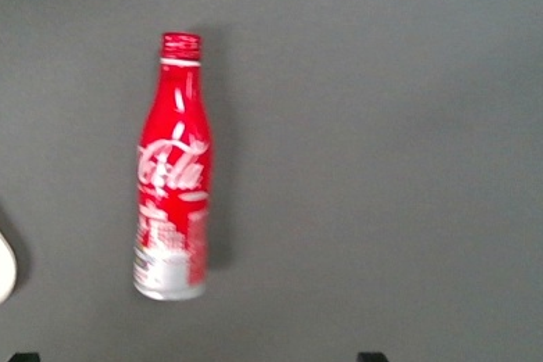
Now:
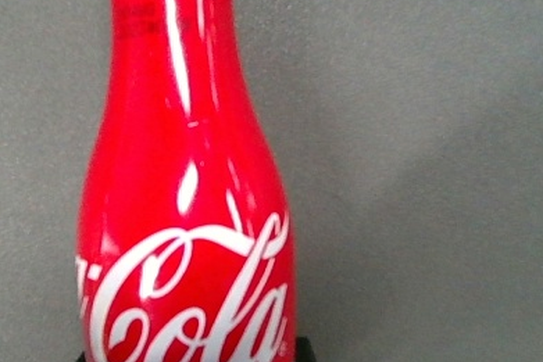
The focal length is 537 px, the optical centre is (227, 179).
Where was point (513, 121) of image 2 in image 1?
[312, 123]
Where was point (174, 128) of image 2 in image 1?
[183, 116]
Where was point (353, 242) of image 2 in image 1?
[245, 162]
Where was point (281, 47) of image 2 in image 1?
[226, 85]
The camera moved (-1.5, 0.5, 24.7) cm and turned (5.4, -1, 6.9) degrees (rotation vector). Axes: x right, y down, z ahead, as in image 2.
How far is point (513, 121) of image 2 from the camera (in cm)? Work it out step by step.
Same point in image 1: (312, 123)
Lens distortion: small
With the camera's turn undone = (312, 123) rotated by (-5.4, 1, -6.9) degrees = (317, 163)
Shift in x = 317 − 513 = -196 px
Pixels from centre = 317 − 227 = 90 px
Depth = (focal length × move right − pixels from centre × move ahead) ÷ shift = (537 × (-1.5) − 90 × 24.7) ÷ (-196) = (-805.5 − 2223) ÷ (-196) = -3028.5 ÷ (-196) = 15.5 cm
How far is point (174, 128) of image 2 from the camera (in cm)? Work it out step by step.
Same point in image 1: (183, 116)
Lens distortion: small
With the camera's turn undone = (183, 116) rotated by (-5.4, 1, -6.9) degrees = (188, 172)
Shift in y = 172 − 128 = 44 px
Pixels from centre = 172 − 179 = -7 px
Depth = (focal length × move down − pixels from centre × move ahead) ÷ shift = (537 × 0.5 − (-7) × 24.7) ÷ 44 = (268.5 − (-172.9)) ÷ 44 = 441.4 ÷ 44 = 10.0 cm
